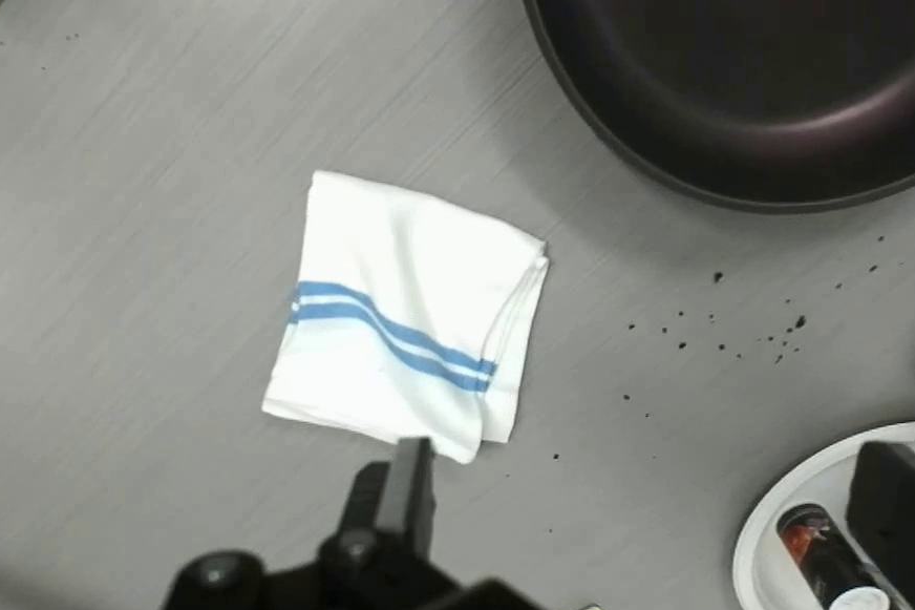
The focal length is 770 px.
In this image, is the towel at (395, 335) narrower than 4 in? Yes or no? no
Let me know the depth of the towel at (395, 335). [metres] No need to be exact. 0.46 m, roughly.
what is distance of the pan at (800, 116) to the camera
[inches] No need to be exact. It's about 17 in away.
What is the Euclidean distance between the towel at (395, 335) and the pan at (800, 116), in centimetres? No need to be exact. Approximately 26 cm.
